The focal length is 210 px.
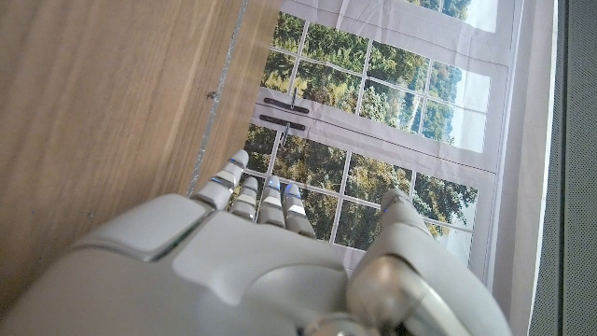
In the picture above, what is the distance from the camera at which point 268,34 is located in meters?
0.52

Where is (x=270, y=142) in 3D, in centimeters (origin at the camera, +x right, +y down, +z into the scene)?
(-8.6, -8.1, 55.3)

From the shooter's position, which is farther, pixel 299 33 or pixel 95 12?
pixel 299 33

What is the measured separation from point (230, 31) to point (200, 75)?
9.9cm

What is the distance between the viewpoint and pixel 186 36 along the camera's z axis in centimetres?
18.3

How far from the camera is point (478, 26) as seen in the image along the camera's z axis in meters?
0.68

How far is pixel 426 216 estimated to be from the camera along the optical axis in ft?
1.93

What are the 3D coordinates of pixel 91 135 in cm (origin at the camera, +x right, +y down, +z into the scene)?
(-11.8, -2.0, 11.6)

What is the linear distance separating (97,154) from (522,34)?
3.630 feet

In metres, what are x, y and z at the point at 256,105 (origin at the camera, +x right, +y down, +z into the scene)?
(-0.125, -0.176, 0.564)

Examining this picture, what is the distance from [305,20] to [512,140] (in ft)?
2.36

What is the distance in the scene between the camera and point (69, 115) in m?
0.10

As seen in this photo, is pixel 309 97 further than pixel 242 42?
Yes

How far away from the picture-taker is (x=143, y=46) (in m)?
0.14

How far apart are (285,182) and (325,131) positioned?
17.0 cm

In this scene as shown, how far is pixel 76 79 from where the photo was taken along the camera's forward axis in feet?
0.33

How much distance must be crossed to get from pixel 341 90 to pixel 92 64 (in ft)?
1.85

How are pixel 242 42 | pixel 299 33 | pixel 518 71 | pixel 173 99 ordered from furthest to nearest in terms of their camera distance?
pixel 518 71 > pixel 299 33 > pixel 242 42 > pixel 173 99

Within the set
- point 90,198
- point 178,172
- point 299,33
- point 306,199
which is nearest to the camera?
point 90,198

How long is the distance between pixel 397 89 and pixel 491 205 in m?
0.42

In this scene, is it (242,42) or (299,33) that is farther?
(299,33)

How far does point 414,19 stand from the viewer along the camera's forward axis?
2.140 ft

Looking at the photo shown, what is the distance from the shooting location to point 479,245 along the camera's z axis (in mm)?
593
